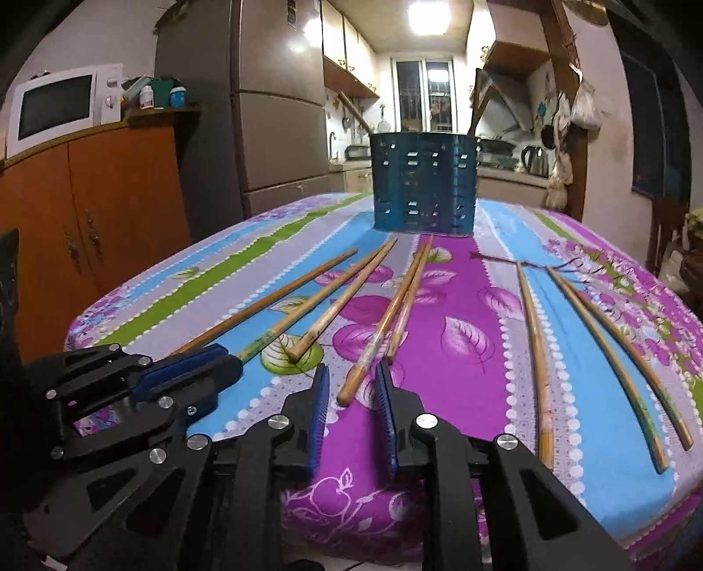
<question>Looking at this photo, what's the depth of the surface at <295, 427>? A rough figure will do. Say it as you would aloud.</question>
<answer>eight centimetres</answer>
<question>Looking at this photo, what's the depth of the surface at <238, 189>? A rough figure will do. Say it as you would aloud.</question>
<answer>seventy-seven centimetres</answer>
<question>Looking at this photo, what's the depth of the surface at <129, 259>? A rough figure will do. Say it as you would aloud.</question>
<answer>sixty-two centimetres</answer>
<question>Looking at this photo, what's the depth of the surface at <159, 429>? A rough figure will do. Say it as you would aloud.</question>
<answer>eight centimetres</answer>
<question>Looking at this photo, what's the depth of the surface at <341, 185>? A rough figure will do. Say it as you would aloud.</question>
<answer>one hundred sixty centimetres</answer>
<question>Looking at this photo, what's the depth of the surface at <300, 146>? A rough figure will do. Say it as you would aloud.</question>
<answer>ninety-four centimetres</answer>
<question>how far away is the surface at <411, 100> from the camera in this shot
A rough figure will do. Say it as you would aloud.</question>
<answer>two hundred sixty-seven centimetres</answer>
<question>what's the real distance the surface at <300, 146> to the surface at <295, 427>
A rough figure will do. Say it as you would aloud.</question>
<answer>one hundred ten centimetres</answer>
